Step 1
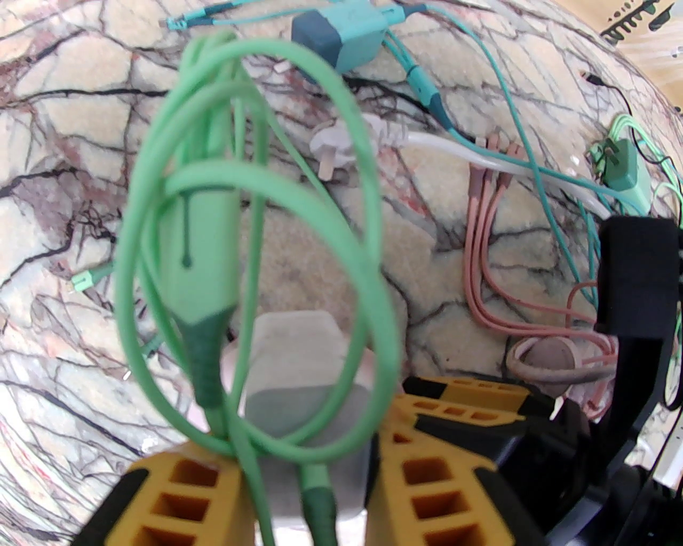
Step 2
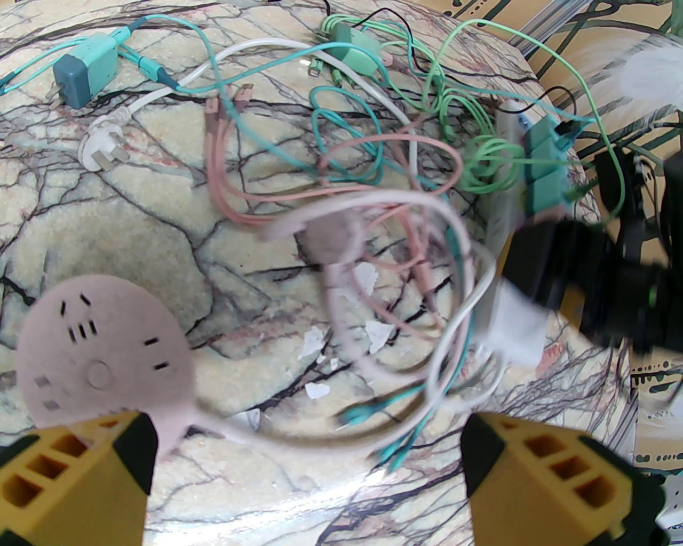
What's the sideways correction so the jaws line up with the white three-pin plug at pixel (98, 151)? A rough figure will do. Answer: 12 centimetres to the left
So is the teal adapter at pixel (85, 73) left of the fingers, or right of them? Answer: left
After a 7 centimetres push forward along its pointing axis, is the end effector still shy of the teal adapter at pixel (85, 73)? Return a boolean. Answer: true
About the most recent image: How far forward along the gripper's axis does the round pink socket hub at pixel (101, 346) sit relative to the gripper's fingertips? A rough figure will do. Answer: 5 centimetres
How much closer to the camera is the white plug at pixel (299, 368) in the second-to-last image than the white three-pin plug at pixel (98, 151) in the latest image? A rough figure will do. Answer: 10 centimetres
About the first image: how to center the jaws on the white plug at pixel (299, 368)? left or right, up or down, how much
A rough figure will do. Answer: 0 centimetres to the right / 2 centimetres up
